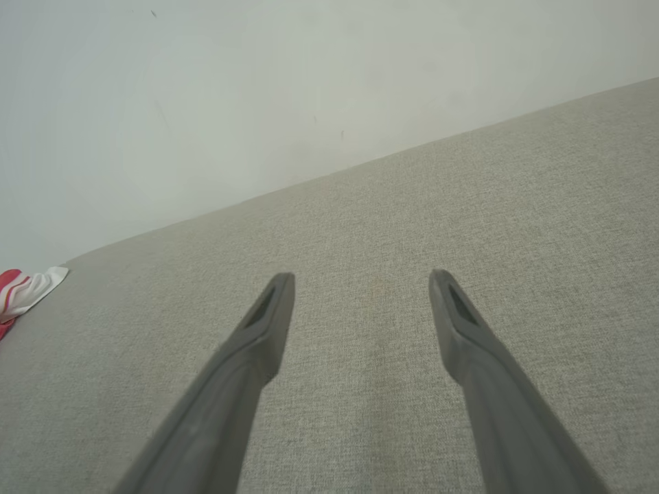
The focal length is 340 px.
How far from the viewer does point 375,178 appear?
36.2 centimetres

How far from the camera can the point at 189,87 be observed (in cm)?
57.0

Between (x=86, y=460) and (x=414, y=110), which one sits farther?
(x=414, y=110)

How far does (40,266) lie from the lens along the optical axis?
2.899 ft

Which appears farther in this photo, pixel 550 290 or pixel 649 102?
pixel 649 102

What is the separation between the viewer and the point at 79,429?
24.8 cm

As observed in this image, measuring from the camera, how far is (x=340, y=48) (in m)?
0.50

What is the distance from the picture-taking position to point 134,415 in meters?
0.23

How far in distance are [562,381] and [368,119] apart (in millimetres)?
490

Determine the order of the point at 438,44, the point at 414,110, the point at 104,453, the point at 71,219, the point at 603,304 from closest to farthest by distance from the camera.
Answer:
the point at 603,304 < the point at 104,453 < the point at 438,44 < the point at 414,110 < the point at 71,219

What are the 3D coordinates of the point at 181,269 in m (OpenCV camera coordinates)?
(-0.150, 0.024, 0.365)

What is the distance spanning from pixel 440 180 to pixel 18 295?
55.9 cm

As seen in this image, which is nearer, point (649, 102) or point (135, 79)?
point (649, 102)

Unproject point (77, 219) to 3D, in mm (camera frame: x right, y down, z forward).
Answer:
(-532, -56, 776)

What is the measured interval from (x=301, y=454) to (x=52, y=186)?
810 millimetres

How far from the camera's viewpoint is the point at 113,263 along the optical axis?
0.47 meters

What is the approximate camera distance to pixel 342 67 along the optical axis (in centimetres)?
51.0

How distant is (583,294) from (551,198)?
89mm

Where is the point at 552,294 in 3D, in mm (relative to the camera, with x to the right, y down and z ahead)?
(122, 26, 167)

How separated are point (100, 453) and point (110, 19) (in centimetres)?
58.2

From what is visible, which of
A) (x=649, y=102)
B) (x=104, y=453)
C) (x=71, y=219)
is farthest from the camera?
(x=71, y=219)

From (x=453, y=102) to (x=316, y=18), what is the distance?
22.5 centimetres

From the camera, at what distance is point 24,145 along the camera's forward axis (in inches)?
27.11
